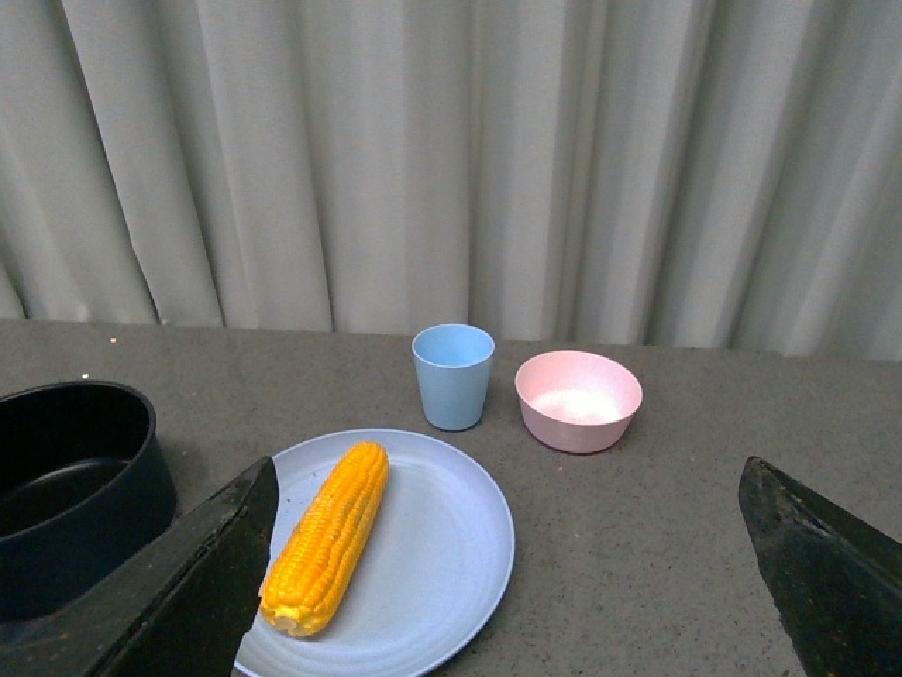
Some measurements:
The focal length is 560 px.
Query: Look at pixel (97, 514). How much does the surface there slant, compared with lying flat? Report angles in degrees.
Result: 87°
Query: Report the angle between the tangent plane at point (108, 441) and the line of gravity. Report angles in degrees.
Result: 5°
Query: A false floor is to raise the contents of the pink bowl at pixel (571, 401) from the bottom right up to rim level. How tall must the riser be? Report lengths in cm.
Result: 4.3 cm
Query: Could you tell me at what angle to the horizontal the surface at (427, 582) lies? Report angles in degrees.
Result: 2°
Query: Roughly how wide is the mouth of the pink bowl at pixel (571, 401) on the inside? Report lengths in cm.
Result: 11.1 cm
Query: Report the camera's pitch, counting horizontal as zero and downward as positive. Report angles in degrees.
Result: 30°
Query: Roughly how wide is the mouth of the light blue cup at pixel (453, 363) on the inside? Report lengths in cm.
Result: 7.0 cm
